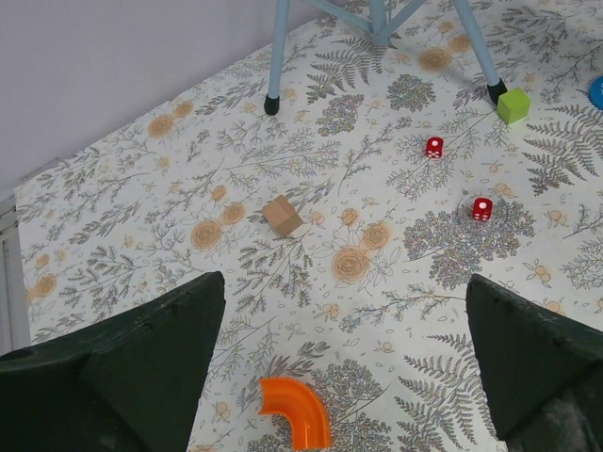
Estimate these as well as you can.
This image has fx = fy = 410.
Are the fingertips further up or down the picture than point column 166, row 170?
down
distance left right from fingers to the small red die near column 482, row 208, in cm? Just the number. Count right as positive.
13.5
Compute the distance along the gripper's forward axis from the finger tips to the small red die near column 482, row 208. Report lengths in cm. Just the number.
19.2
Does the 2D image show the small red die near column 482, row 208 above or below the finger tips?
above
